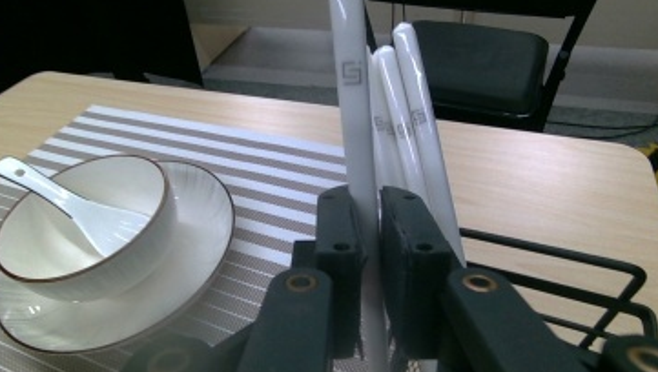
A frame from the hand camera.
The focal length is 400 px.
Prompt: Is the spoon at (x=55, y=196) more distant from the camera than 30 inches? Return a boolean.
Response: False

Prompt: Please report the distance between the lens and the spot at (x=104, y=212). Give it in inches. Tell me briefly.
Response: Estimated at 12.0 inches.

Prompt: Which is closer to the camera if you compare the spot at (x=92, y=170) and the spot at (x=210, y=30)? Tell me briefly.
Response: The nearer one is the spot at (x=92, y=170).

Prompt: What's the distance from my viewpoint to the spot at (x=316, y=48)? Give it in inches. Tell me briefly.
Response: It's about 79.1 inches away.

